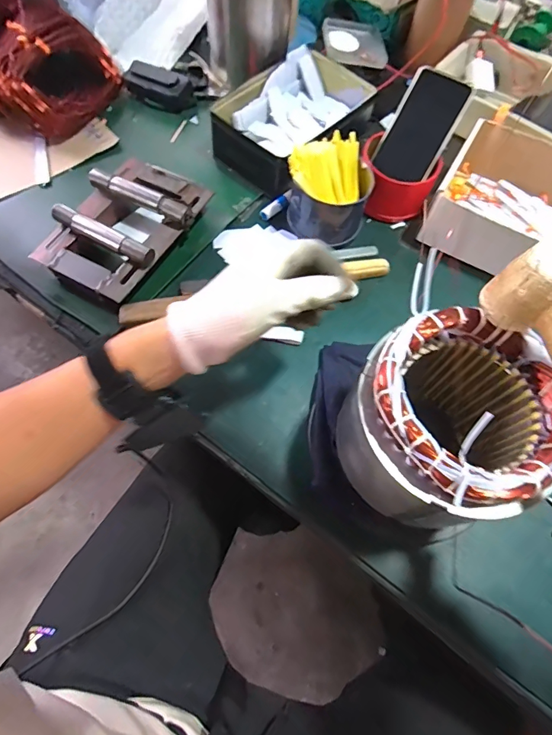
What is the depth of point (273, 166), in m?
0.57
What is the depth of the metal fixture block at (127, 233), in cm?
51.4
